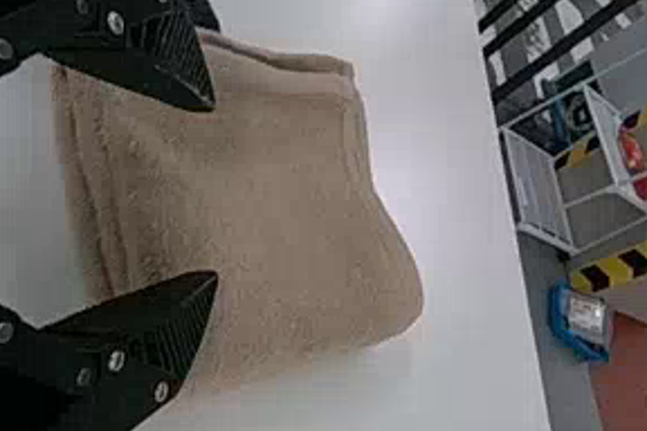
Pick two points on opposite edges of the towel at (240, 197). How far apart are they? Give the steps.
True size ≈ 17.3 cm
Opposite edges: (81, 247), (367, 159)
Apparent size = √((367 − 81)² + (247 − 159)²) = 299 px
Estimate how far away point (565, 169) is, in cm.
244.6
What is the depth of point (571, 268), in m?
2.213
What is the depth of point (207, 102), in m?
0.202
